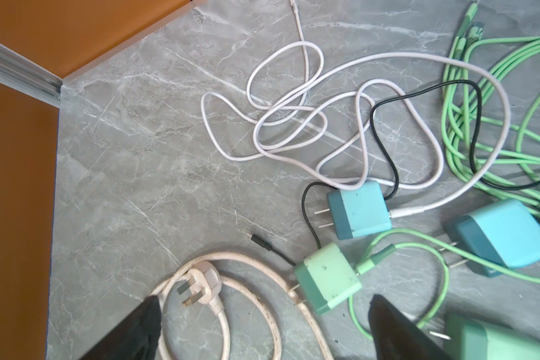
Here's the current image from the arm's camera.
**Question:** To slide the blue charger at pixel [359, 211] away from the centre of the photo, which side of it should you push on, left or right? Format: JSON
**Answer:** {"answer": "left"}

**Question:** If this photo were rotated 180 degrees, which side of the white plug at pixel [200, 285] would the green charger at pixel [327, 278] be on: left or right? Format: JSON
**Answer:** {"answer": "left"}

**Question:** Leave the rightmost of the two items and take the other. Which one gets taken, the blue charger at pixel [359, 211] or the white plug at pixel [200, 285]? Format: JSON
**Answer:** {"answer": "the white plug"}

